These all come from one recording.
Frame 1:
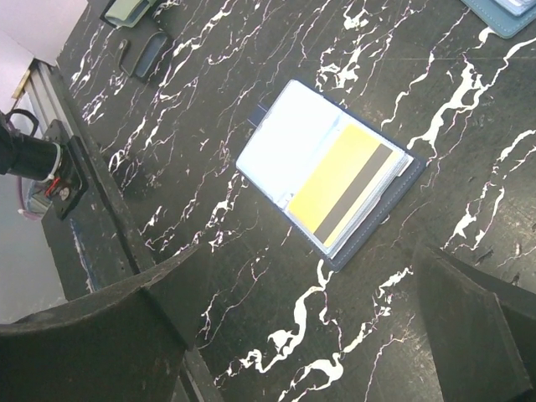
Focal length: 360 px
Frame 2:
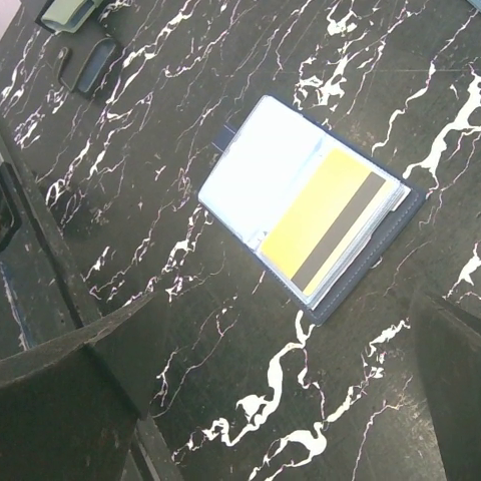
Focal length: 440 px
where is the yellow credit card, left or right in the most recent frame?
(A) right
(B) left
A
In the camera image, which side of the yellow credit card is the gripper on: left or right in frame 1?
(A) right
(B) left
B
